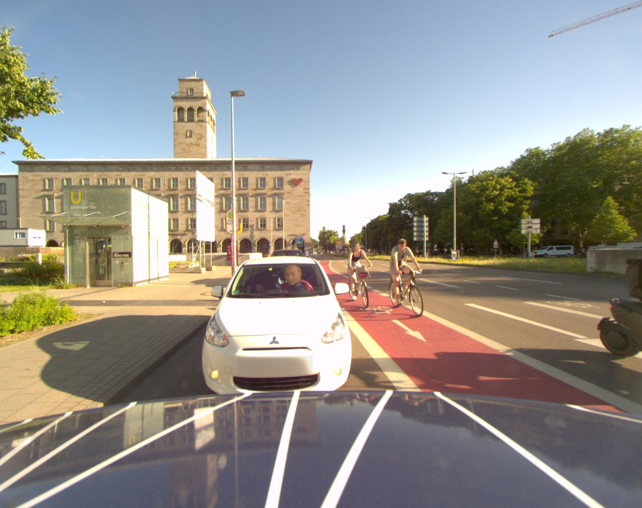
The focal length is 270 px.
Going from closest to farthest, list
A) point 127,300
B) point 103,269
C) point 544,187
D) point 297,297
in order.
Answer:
point 297,297, point 127,300, point 103,269, point 544,187

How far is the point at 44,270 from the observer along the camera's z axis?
12606 millimetres

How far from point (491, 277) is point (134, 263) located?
55.1ft

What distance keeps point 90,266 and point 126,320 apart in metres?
7.09

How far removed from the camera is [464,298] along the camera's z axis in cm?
932

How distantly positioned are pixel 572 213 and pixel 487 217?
26.9m

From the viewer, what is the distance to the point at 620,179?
58516 mm

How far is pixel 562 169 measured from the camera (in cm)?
6214

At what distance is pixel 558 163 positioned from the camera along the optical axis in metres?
61.2

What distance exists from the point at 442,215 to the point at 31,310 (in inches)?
2737

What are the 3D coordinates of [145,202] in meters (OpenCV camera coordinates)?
(-8.07, -2.34, 11.71)

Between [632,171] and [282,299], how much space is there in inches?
3251

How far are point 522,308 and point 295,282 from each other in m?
6.61

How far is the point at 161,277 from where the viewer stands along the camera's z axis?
13.1 meters

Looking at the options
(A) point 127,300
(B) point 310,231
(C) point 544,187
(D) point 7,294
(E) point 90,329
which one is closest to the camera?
(E) point 90,329

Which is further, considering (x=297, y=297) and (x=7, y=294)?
(x=7, y=294)

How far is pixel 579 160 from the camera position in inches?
2377

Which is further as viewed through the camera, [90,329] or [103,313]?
[103,313]

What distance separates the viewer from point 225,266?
1056 inches

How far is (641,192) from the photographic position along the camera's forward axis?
55.0 metres

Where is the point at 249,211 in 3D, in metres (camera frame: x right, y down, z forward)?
(-15.05, -8.72, 54.66)

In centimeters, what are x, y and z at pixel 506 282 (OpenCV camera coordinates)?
(799, 125, 1274)

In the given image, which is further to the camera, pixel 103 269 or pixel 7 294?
pixel 103 269
